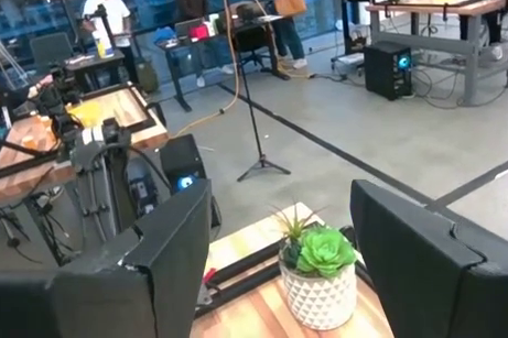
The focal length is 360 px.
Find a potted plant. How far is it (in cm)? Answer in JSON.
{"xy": [316, 253], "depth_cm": 59.9}
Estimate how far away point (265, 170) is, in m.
2.92
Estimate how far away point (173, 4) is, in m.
4.91
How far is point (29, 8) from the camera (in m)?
4.68
